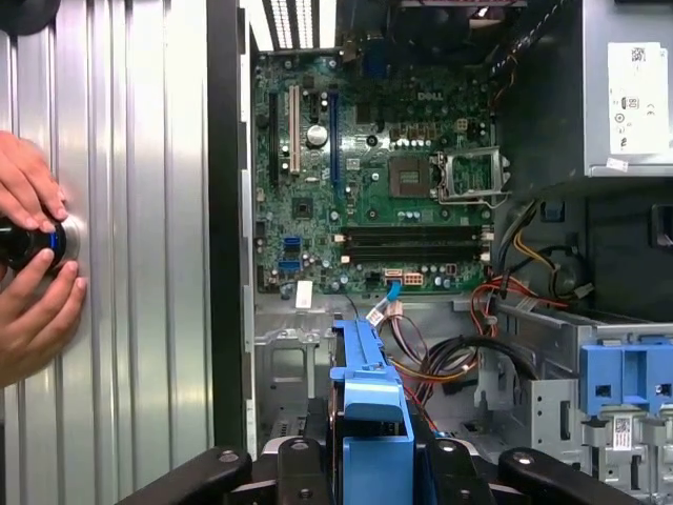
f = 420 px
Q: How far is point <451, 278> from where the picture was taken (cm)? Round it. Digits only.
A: 43
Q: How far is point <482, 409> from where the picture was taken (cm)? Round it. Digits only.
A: 45
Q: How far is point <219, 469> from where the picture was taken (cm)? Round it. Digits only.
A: 10
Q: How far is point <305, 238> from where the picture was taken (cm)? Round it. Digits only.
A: 43
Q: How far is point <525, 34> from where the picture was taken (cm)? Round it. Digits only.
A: 36
